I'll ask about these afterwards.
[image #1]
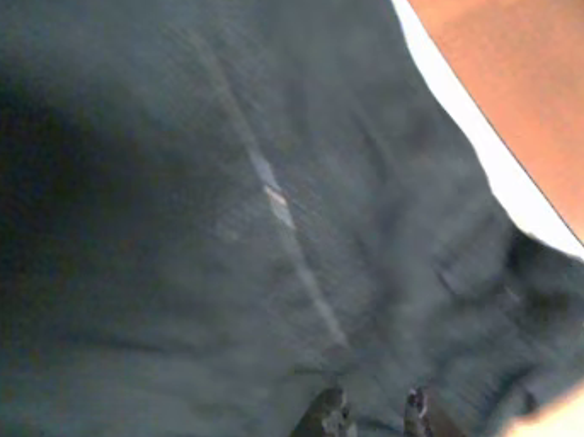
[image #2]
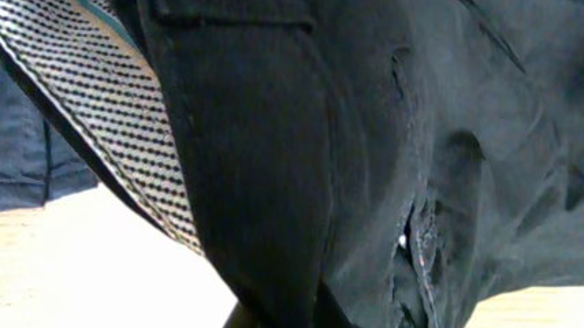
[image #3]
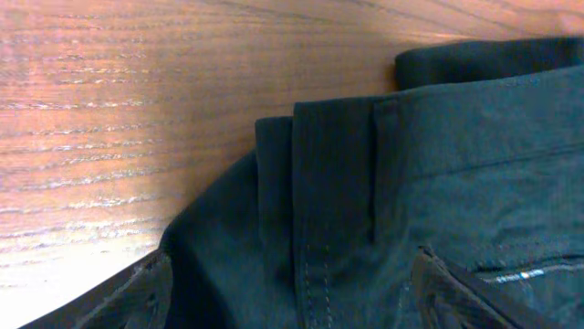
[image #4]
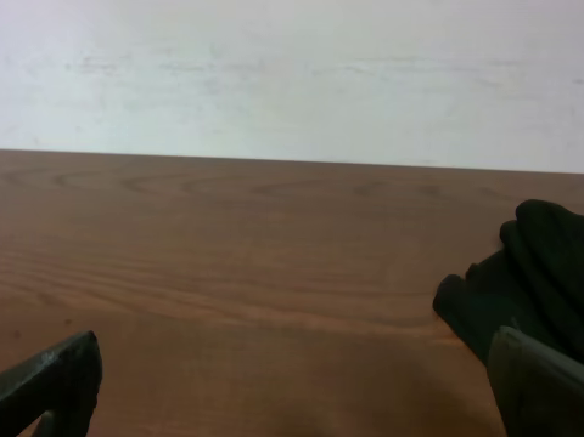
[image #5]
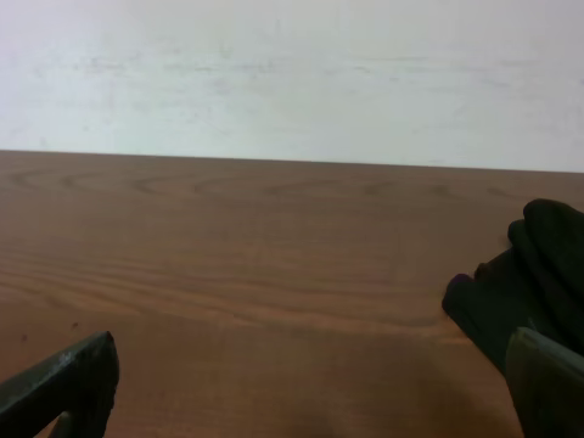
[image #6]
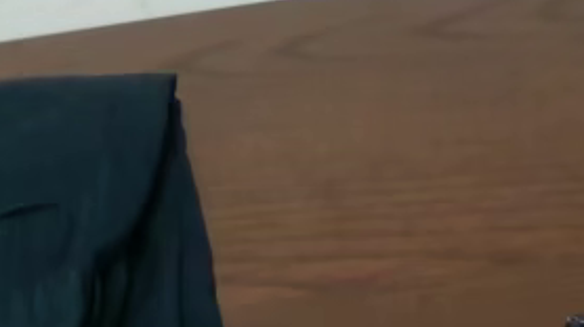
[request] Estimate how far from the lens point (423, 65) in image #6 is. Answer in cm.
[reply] 48.2 cm
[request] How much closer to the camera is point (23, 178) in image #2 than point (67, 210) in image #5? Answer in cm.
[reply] 30.6 cm
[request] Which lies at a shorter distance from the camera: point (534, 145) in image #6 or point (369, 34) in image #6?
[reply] Point (534, 145) in image #6
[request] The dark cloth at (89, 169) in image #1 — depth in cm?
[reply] 18.5 cm
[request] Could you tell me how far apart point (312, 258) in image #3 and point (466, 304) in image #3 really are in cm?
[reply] 6.0 cm
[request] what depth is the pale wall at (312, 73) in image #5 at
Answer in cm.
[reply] 54.5 cm
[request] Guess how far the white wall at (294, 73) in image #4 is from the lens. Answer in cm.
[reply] 54.5 cm
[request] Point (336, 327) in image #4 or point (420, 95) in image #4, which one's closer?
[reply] Point (336, 327) in image #4
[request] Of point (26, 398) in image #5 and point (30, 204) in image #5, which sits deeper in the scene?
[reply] Point (30, 204) in image #5
